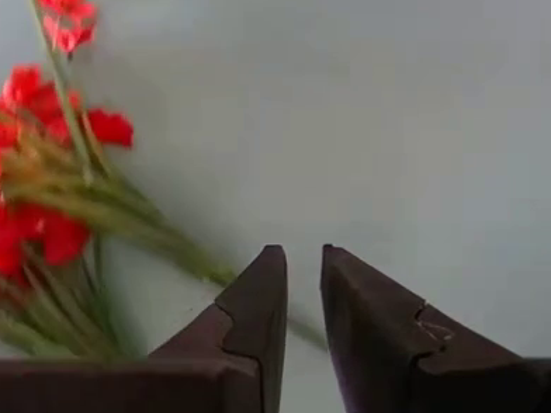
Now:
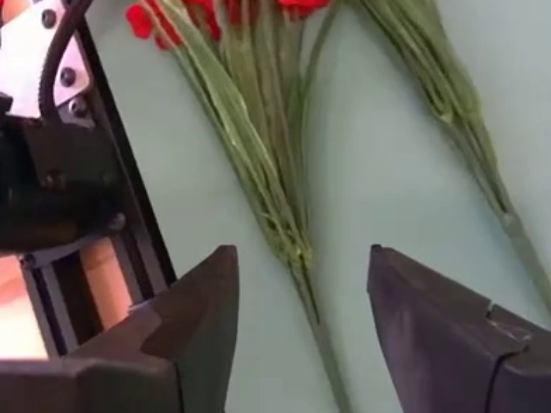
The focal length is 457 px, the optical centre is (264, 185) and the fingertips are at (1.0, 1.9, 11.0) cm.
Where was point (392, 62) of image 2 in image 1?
[156, 256]
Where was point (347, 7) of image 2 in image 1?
[104, 238]
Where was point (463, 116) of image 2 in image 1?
[215, 277]
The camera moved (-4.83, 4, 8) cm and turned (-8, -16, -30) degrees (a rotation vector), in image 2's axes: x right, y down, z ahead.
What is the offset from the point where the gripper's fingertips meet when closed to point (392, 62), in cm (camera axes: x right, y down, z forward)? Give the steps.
Same point in image 1: (156, 256)
Lens distortion: small
With the camera's turn undone = (156, 256) rotated by (8, 16, 30) degrees = (276, 164)
Parallax in x = 276 − 392 = -116 px
Pixels from centre = 276 − 264 = 12 px
Depth = (focal length × move right − pixels from centre × move ahead) / parallax = (457 × (-4.83) − 12 × 8) / (-116) = (-2207.31 − 96) / (-116) = -2303.31 / (-116) = 19.9 cm
Right of the camera = (x − centre x) × depth / focal length = (392 − 264) × 19.9 / 457 = 5.6 cm
Down from the camera = (y − centre y) × depth / focal length = (62 − 185) × 19.9 / 457 = -5.4 cm
From the fingertips = (right, down, depth) − fingertips = (5.6, -5.4, 19.9) − (1.0, 1.9, 11.0) = (4.6, -7.3, 8.9) cm
Would closing now pinch that exact spot? no
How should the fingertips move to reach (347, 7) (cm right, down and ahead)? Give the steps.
Same point in image 1: (104, 238)
Lens distortion: small
With the camera's turn undone = (104, 238) rotated by (8, 16, 30) degrees = (243, 125)
Parallax in y = 125 − 7 = 118 px
Pixels from centre = 125 − 185 = -60 px
Depth = (focal length × move down − pixels from centre × move ahead) / parallax = (457 × 4 − (-60) × 8) / 118 = (1828 − (-480)) / 118 = 2308 / 118 = 19.6 cm
Right of the camera = (x − centre x) × depth / focal length = (347 − 264) × 19.6 / 457 = 3.6 cm
Down from the camera = (y − centre y) × depth / focal length = (7 − 185) × 19.6 / 457 = -7.6 cm
From the fingertips = (right, down, depth) − fingertips = (3.6, -7.6, 19.6) − (1.0, 1.9, 11.0) = (2.6, -9.5, 8.6) cm
Would closing now pinch that exact spot? no
